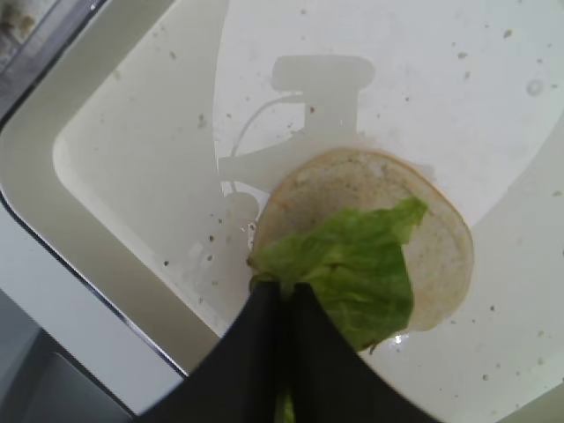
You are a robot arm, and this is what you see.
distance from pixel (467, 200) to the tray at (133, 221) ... 145 millimetres.
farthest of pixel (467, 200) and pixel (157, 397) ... Pixel (157, 397).
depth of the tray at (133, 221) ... 196 millimetres.
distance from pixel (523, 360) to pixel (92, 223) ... 204 millimetres.
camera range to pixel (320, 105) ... 173 millimetres.
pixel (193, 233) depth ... 194 millimetres.
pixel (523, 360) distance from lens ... 196 millimetres.
